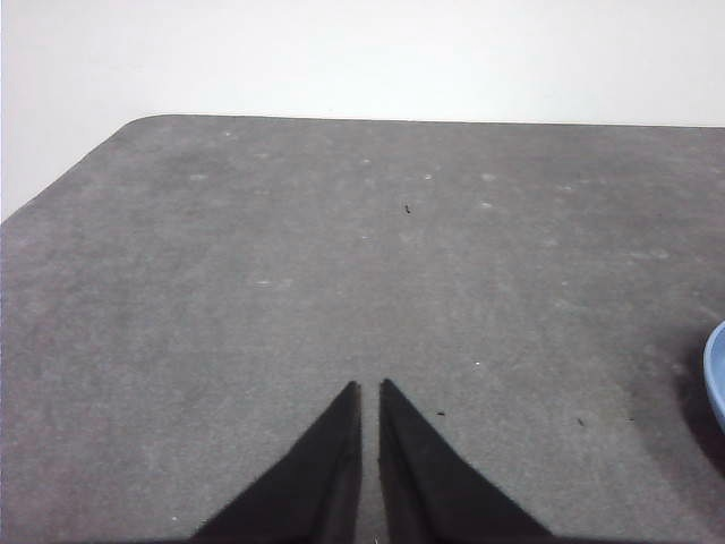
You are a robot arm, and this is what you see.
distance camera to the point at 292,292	14.2 in
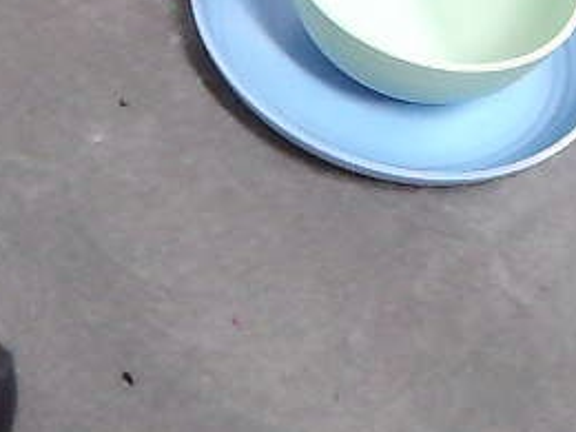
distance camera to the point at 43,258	15.3 in
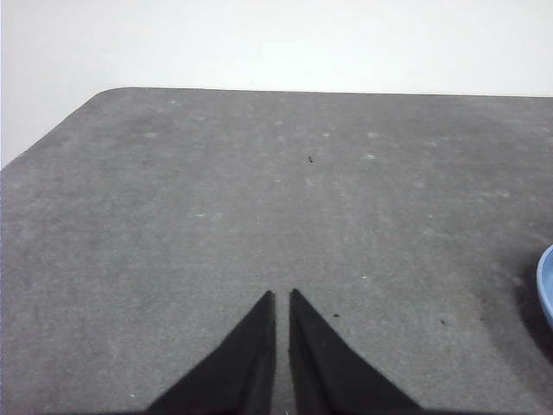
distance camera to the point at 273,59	26.7 in
